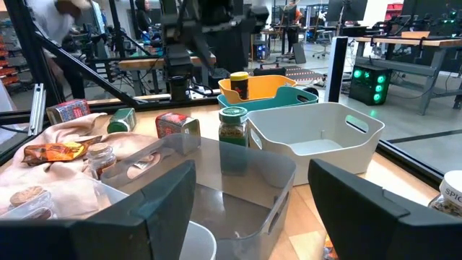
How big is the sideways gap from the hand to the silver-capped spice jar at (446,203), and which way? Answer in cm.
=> right 16.6
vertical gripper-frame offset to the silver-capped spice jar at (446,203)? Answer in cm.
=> down 6.7
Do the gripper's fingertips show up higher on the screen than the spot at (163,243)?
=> yes
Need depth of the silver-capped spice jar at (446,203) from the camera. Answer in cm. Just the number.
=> 19.0
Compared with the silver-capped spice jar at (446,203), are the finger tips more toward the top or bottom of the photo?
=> top
